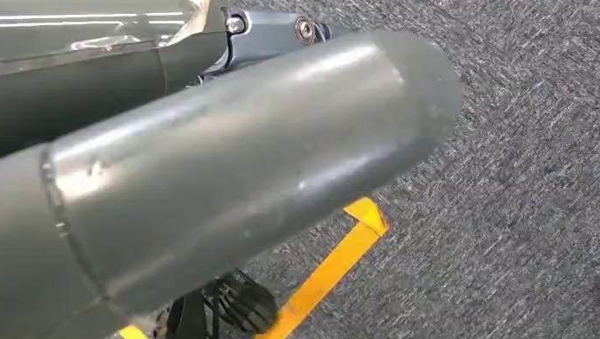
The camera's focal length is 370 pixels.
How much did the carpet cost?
Can't tell from the photo.
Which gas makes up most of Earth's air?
Nitrogen.
Report the depth value at the yellow bar near (327, 277). In centimetres, please. A rough figure will do. Don't use digits.
Sixty-five centimetres
how far apart the yellow bar near (327, 277) and the spot at (274, 305)
In centimetres, please. A rough figure will do. Don't use digits.
Eleven centimetres
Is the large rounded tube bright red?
No, it's dark grey.
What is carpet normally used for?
It covers a floor to make it softer and quieter underfoot.
